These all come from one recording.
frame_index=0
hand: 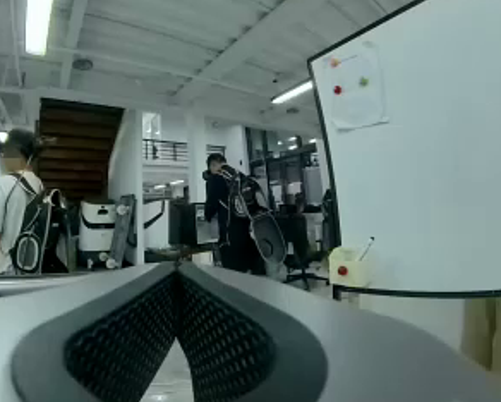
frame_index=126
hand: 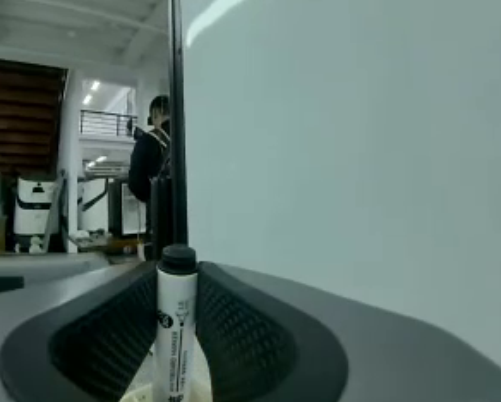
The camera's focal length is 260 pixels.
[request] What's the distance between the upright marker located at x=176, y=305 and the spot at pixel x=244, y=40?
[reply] roughly 0.15 m
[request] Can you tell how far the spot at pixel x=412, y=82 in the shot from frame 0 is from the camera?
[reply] Roughly 0.70 m.
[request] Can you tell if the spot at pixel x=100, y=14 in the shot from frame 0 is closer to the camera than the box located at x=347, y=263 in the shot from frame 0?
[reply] No.
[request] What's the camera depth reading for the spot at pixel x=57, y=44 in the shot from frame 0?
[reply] About 1.68 m from the camera.
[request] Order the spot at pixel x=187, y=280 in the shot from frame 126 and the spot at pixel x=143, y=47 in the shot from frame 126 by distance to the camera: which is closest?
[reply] It looks like the spot at pixel x=187, y=280 in the shot from frame 126 is nearer.
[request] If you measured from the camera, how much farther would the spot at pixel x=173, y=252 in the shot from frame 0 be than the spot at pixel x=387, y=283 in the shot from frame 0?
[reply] Approximately 1.71 m.
